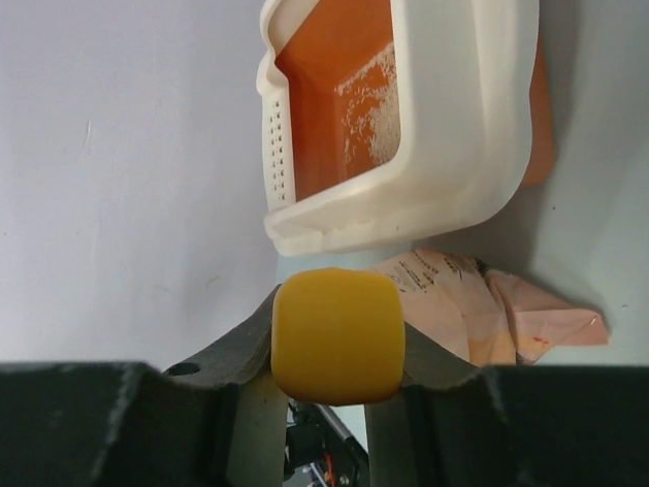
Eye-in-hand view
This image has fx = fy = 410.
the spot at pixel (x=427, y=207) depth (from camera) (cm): 29.4
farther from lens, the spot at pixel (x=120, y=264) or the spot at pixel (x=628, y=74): spot at pixel (x=120, y=264)
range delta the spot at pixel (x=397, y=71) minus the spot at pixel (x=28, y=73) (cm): -34.4
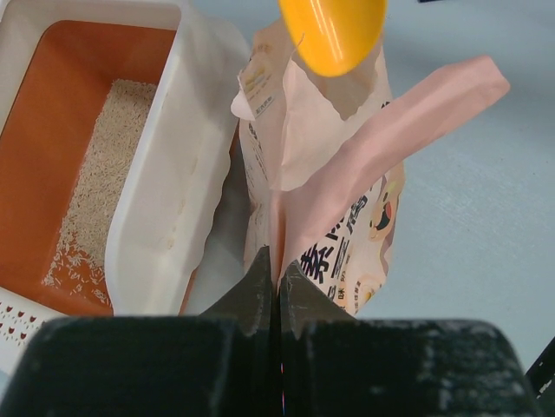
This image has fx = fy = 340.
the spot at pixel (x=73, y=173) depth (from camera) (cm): 46.5
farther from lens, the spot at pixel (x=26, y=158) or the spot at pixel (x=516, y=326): spot at pixel (x=26, y=158)
